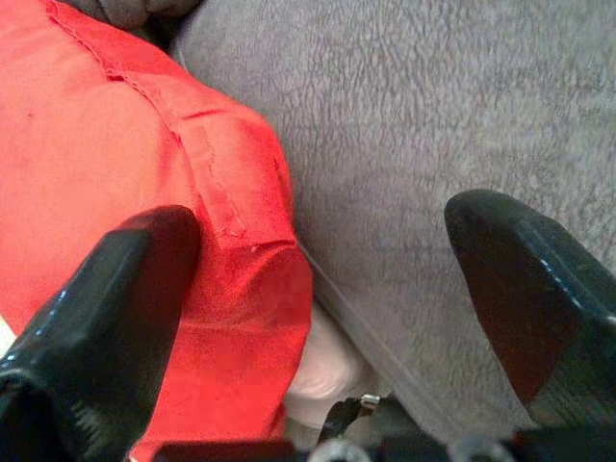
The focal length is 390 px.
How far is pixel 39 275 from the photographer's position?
0.112 meters

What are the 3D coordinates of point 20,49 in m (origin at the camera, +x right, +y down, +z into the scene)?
(-0.115, -0.070, 0.158)

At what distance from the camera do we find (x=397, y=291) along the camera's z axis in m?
0.138

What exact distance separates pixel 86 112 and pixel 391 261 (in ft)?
0.374

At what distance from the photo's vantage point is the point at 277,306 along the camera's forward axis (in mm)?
105

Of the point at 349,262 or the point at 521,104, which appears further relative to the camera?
the point at 349,262

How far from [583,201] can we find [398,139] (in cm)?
5.7

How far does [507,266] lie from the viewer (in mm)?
76

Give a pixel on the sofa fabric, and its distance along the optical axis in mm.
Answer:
(415,115), 130 mm

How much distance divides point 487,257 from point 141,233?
71 mm

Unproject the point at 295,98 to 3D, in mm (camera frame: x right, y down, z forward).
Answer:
(-4, -53, 166)

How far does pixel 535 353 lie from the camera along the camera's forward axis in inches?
2.76

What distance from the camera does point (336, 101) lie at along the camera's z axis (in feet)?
0.497

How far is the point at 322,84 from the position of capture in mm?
157

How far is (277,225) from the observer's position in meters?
0.098

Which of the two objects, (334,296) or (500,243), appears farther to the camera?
(334,296)

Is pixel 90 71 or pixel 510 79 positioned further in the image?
pixel 90 71

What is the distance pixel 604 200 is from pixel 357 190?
0.073 meters
